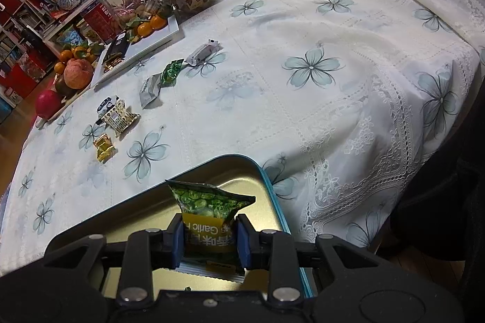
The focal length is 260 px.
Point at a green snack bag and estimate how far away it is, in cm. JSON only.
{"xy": [208, 208], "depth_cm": 12.9}
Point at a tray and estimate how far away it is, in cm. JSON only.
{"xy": [237, 173], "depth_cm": 25.2}
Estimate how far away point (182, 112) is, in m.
0.365
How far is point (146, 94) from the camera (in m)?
0.399
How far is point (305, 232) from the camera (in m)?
0.219
